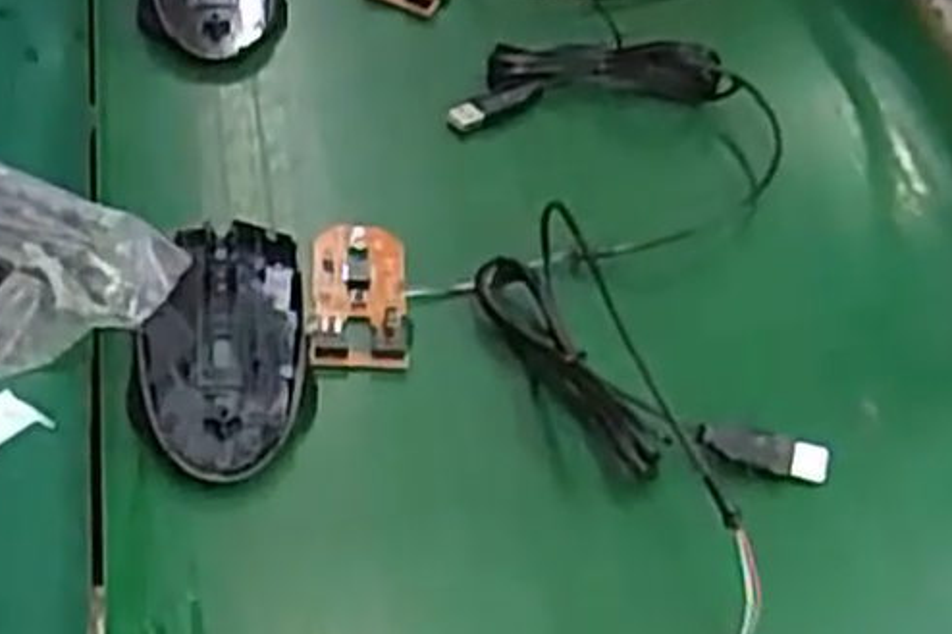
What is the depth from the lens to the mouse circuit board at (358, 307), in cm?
51.7
